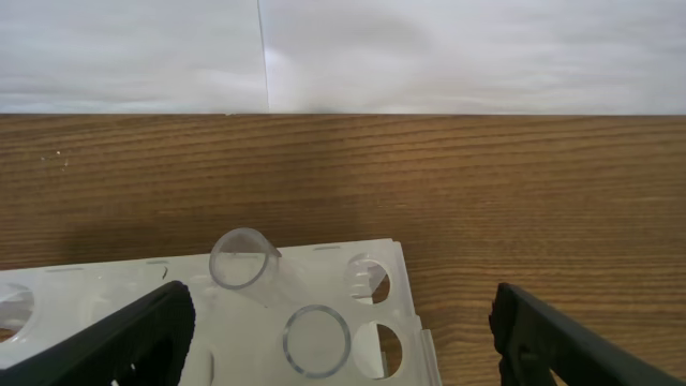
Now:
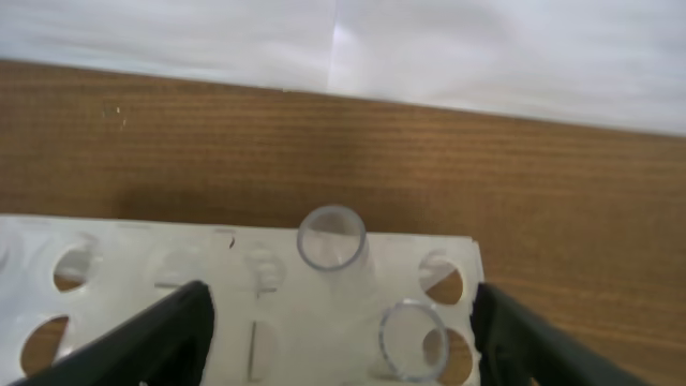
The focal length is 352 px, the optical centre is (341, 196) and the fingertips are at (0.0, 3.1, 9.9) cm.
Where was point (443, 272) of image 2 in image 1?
[381, 273]
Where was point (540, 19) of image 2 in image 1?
[453, 25]
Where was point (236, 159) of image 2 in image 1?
[184, 187]
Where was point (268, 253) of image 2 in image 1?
[206, 277]
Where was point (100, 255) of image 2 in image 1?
[35, 302]
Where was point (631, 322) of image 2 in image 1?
[570, 292]
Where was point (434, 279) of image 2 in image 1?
[377, 280]
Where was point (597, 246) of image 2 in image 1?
[535, 226]
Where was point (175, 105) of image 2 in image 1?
[117, 141]
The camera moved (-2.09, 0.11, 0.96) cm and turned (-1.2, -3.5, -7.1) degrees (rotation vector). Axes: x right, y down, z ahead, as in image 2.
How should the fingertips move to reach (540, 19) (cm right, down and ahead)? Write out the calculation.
Match in image 1: (453, 25)
Lens distortion: small
With the camera's turn undone = (453, 25) rotated by (1.2, 3.5, 7.1) degrees = (500, 29)
Shift in x = 500 - 540 = -40 px
Pixels from centre = 500 - 341 = 159 px
Depth = (focal length · move right - pixels from centre · move ahead) / shift = (352 · (-2.09) - 159 · 0.96) / (-40) = (-735.68 - 152.64) / (-40) = -888.32 / (-40) = 22.2 cm
Right of the camera ≈ 12.7 cm
Down from the camera ≈ -11.3 cm
From the fingertips = (right, down, depth) - fingertips = (12.7, -11.3, 22.2) - (0.0, 3.1, 9.9) = (12.7, -14.4, 12.3) cm
Between the fingers? no
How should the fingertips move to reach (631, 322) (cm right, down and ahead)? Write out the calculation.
Match in image 1: (570, 292)
Lens distortion: small
With the camera's turn undone = (570, 292) rotated by (1.2, 3.5, 7.1) degrees = (586, 318)
Shift in x = 586 - 631 = -45 px
Pixels from centre = 586 - 341 = 245 px
Depth = (focal length · move right - pixels from centre · move ahead) / shift = (352 · (-2.09) - 245 · 0.96) / (-45) = (-735.68 - 235.2) / (-45) = -970.88 / (-45) = 21.6 cm
Right of the camera ≈ 18.0 cm
Down from the camera ≈ 7.8 cm
From the fingertips = (right, down, depth) - fingertips = (18.0, 7.8, 21.6) - (0.0, 3.1, 9.9) = (18.0, 4.7, 11.7) cm
Between the fingers? no
